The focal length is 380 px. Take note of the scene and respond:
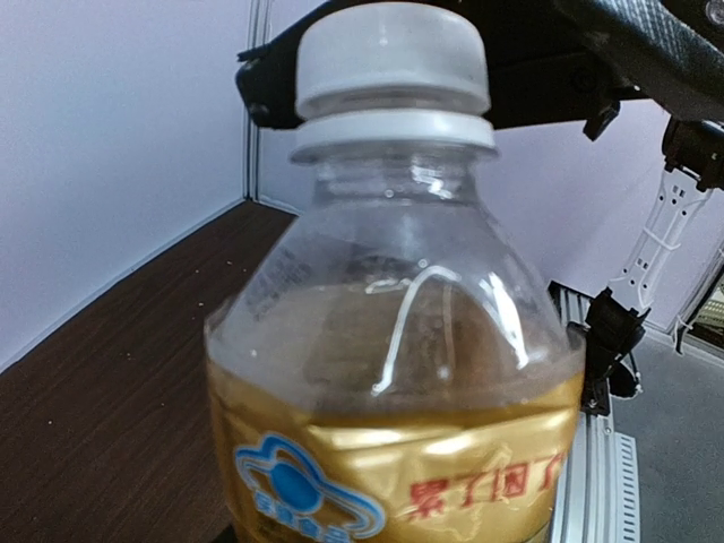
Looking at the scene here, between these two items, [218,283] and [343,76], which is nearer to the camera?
[343,76]

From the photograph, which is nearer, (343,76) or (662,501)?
(343,76)

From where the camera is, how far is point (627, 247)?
628mm

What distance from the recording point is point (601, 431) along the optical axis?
17.31 inches

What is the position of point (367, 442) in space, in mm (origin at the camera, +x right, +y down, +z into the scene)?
(-1, 20, 46)

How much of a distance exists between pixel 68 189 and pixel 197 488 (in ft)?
1.441

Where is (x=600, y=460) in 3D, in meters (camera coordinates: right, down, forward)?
(0.300, 0.234, 0.402)

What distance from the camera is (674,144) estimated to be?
32.3 cm

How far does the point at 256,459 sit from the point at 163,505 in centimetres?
36.2

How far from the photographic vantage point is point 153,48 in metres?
0.458

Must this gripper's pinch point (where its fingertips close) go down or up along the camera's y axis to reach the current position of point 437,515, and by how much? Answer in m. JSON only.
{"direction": "up", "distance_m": 0.021}

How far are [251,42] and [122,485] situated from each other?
801 millimetres

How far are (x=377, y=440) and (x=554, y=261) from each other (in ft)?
2.478

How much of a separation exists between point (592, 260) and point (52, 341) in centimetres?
94.4

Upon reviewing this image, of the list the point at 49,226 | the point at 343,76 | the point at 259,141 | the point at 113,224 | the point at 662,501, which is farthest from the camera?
the point at 259,141

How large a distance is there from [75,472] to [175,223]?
50.0 cm

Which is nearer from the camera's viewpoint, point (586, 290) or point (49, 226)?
point (49, 226)

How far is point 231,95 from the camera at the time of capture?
682 millimetres

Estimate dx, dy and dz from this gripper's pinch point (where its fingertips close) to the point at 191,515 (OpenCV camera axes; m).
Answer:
(-0.175, 0.172, 0.200)

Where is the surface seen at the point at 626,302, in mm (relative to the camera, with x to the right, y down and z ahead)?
(337, 26, 428)

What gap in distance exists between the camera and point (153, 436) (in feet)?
1.148

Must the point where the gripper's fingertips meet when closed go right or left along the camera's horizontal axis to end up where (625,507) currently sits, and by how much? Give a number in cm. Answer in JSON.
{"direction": "right", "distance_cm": 31.3}

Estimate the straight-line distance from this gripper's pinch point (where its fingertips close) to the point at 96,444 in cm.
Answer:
40.2

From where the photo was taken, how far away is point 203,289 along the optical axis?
558 millimetres

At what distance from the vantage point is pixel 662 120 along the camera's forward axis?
18.98 inches

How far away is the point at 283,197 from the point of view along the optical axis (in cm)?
84.3

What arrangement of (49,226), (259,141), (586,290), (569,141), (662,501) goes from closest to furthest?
(662,501)
(49,226)
(569,141)
(586,290)
(259,141)
